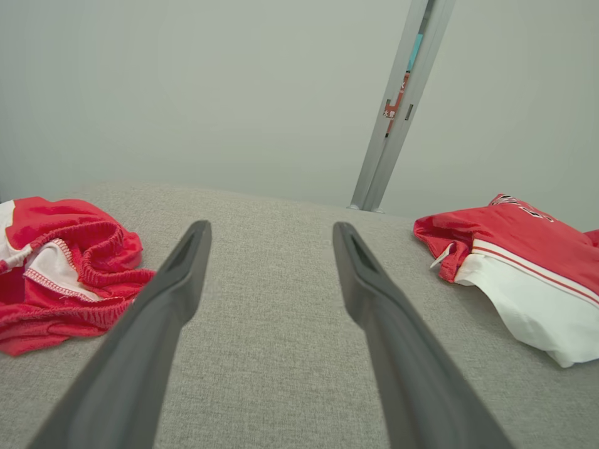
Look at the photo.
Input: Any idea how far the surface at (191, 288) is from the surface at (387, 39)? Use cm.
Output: That's roughly 68.6 cm.
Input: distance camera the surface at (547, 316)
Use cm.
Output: 27.9 cm.
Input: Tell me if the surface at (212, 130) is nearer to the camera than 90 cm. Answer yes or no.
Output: yes
